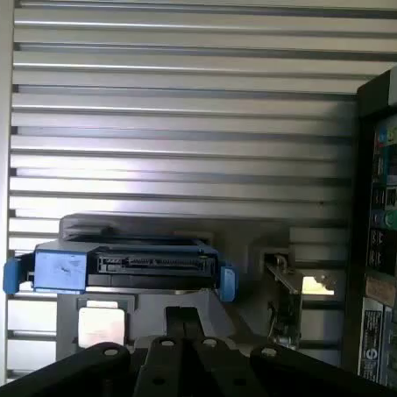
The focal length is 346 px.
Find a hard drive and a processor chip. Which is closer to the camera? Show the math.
Hard drive: at (136, 263), depth ≈ 17.7 cm
Processor chip: at (100, 322), depth ≈ 31.4 cm
Depths: 17.7 < 31.4
Answer: hard drive
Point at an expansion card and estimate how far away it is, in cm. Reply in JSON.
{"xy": [285, 289], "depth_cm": 26.3}
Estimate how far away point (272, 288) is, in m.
0.292
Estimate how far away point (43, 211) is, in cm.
33.6
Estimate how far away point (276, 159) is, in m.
0.324
